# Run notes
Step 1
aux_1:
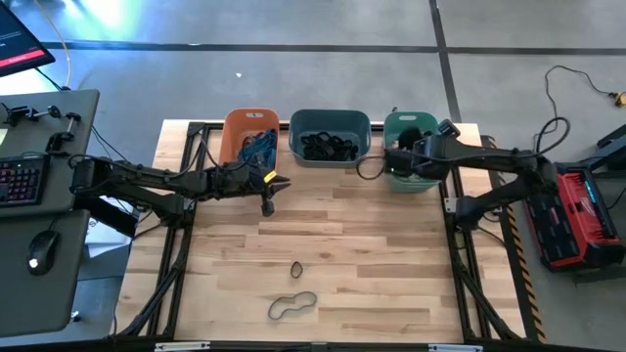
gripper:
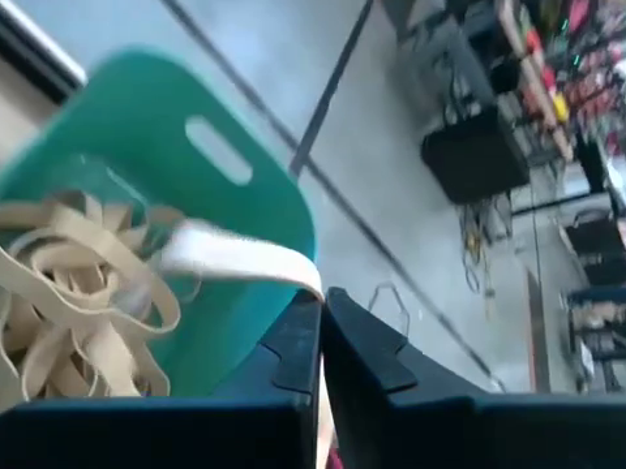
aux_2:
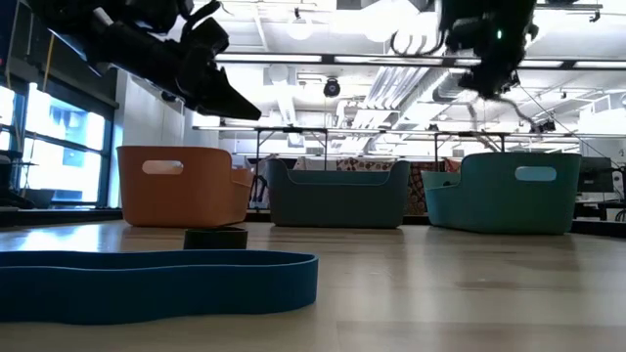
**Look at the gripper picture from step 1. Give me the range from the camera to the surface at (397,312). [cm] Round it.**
241 cm.

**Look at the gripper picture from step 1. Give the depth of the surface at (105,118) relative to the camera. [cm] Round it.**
27 cm.

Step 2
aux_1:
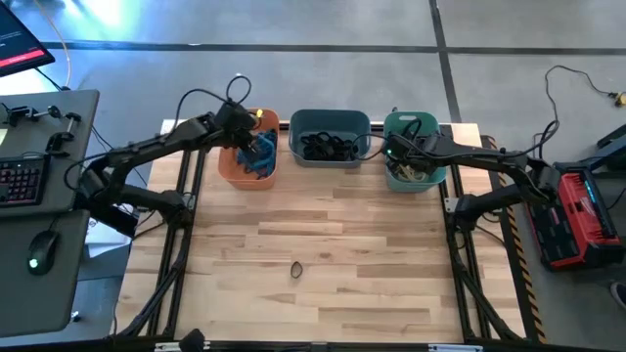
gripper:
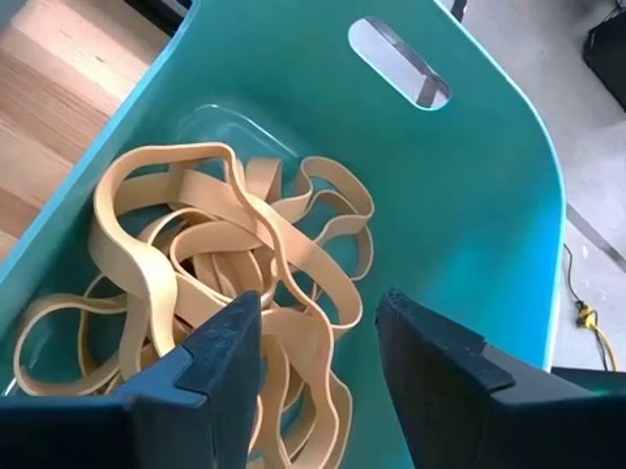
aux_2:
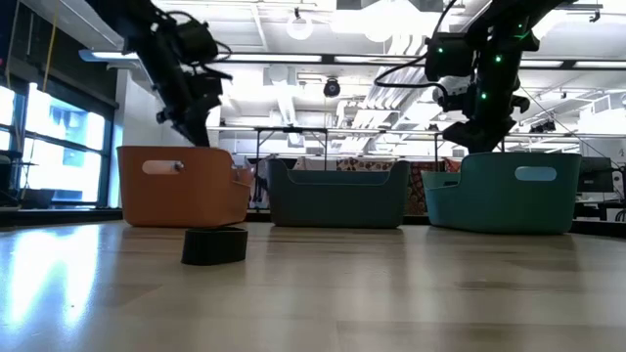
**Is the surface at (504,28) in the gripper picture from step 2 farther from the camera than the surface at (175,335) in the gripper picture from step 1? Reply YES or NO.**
YES.

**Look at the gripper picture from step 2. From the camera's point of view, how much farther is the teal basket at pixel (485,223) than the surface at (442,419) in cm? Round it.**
16 cm.

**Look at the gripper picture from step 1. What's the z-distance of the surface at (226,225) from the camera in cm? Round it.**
34 cm.

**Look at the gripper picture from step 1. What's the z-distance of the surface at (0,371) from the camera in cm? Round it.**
20 cm.

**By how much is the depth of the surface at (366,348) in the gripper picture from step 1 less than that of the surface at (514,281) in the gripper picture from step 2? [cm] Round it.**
13 cm.

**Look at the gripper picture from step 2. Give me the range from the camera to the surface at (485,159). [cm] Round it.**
22 cm.

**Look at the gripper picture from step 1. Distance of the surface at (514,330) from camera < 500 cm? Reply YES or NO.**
YES.

